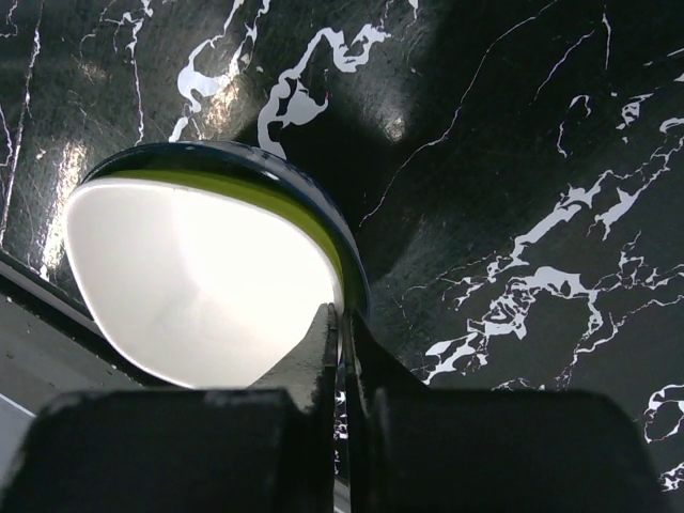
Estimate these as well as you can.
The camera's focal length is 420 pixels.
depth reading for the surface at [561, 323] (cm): 19.8
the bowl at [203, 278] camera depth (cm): 18.7
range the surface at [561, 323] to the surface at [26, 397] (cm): 40.7
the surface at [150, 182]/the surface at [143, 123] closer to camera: surface at [150, 182]
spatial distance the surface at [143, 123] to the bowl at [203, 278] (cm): 8.3
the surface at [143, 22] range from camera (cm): 17.8
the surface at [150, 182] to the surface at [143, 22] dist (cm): 10.1
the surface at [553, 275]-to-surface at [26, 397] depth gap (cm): 15.8
